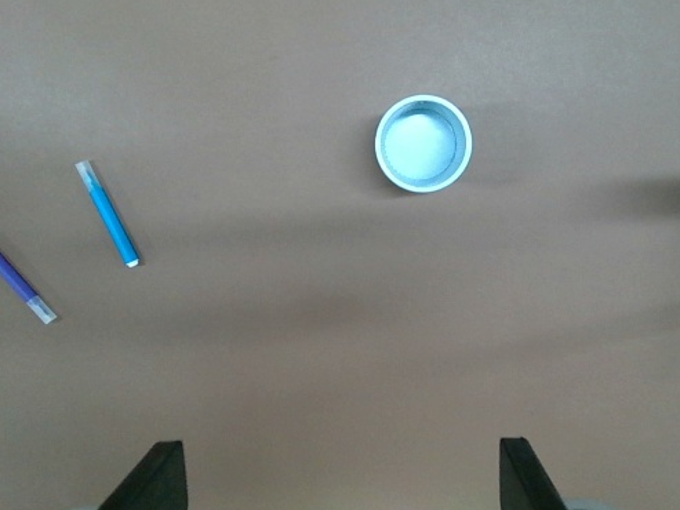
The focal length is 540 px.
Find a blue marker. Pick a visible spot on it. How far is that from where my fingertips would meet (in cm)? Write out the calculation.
Where the fingertips would meet: pixel (343, 448), depth ≈ 16.4 cm
Blue marker: pixel (97, 193), depth ≈ 61.0 cm
Forward = object depth - fingertip depth = 61.0 - 16.4 = 44.6 cm
Right of the fingertips ≈ -31.2 cm
Down from the fingertips ≈ -13.0 cm
Distance = √(forward² + right² + down²) = √(44.6² + (-31.2)² + (-13.0)²) = 56.0 cm
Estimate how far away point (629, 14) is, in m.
0.55
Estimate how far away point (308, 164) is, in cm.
60.2
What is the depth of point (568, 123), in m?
0.58
